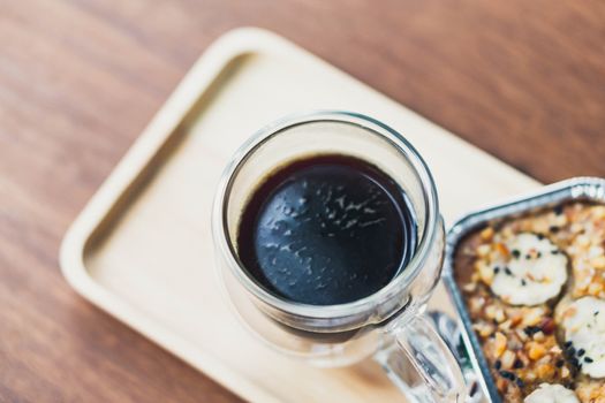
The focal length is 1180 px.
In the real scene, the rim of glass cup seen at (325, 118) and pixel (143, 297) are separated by 4.3in, point to point.
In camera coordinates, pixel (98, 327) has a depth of 19.1in.
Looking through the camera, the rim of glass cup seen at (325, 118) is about 17.1in away.
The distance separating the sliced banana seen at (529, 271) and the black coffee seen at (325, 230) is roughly 3.5in.
